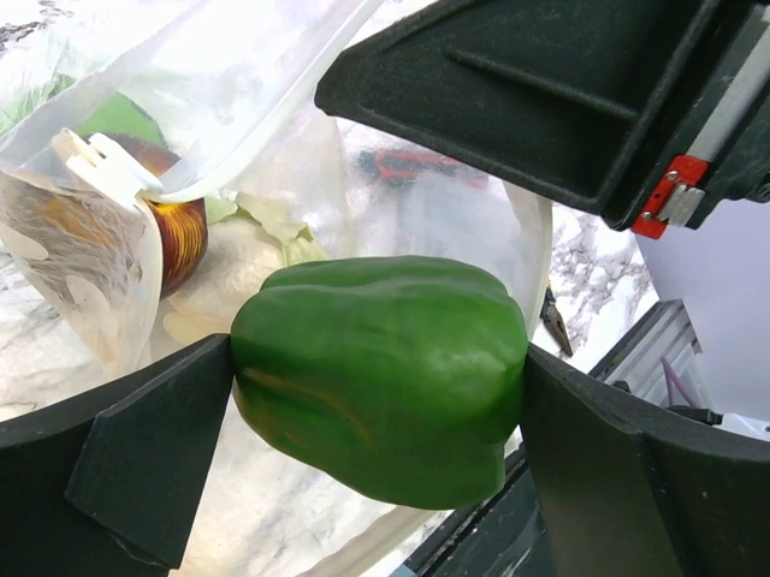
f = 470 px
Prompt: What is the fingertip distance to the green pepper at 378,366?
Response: 3.5 centimeters

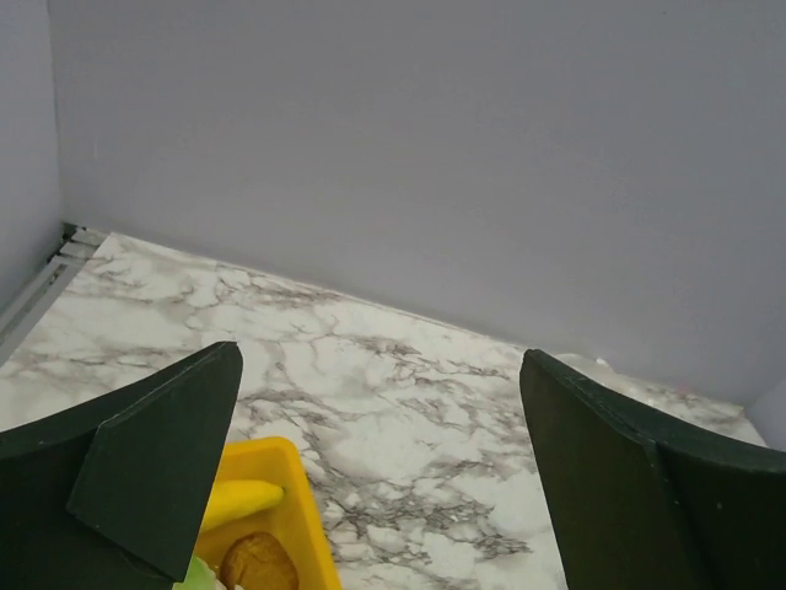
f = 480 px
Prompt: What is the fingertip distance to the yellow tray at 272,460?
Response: 31.2 centimeters

